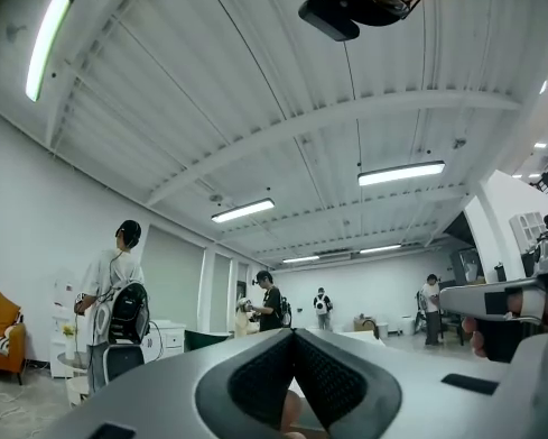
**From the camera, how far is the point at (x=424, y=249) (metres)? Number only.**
3.83

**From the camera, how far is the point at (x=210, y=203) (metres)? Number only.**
2.97

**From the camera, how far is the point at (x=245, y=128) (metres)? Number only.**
1.74

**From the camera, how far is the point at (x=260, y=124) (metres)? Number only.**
1.69

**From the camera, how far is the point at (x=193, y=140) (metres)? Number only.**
1.85

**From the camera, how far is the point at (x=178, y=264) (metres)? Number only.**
3.17

